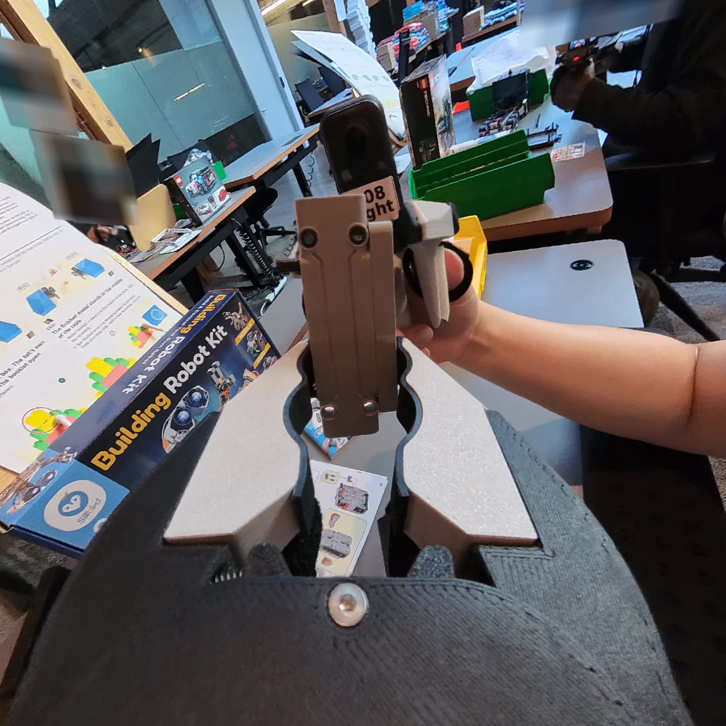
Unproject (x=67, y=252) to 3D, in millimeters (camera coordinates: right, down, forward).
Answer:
(-388, -145, 434)

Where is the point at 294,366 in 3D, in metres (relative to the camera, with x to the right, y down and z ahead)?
(-0.023, 0.001, 0.113)

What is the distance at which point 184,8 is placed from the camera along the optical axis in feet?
14.620

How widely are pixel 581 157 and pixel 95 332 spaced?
3.554ft

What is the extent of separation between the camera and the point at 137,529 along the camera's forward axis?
6.3 cm

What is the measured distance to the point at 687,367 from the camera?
10.58 inches

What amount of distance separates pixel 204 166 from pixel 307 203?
238.7 cm

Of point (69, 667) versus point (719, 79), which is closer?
point (69, 667)

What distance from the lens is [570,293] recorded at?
0.556 metres

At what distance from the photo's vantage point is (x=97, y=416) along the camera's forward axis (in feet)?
1.072

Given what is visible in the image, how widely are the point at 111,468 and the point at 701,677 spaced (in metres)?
0.498

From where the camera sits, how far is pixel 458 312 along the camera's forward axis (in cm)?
24.0

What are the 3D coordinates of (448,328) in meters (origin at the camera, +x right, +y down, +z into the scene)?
(0.064, -0.026, 0.251)

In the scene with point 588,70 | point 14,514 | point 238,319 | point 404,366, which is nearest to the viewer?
point 404,366

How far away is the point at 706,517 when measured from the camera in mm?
284

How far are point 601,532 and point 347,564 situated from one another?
36.2cm

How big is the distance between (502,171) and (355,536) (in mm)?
737

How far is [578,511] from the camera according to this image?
0.067 m

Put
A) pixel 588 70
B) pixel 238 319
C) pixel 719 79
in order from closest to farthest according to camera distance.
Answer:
pixel 238 319 < pixel 719 79 < pixel 588 70

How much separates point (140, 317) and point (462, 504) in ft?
1.802

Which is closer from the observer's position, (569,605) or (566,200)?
(569,605)

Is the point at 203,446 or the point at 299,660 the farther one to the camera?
the point at 203,446

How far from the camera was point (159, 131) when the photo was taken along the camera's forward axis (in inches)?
163.55
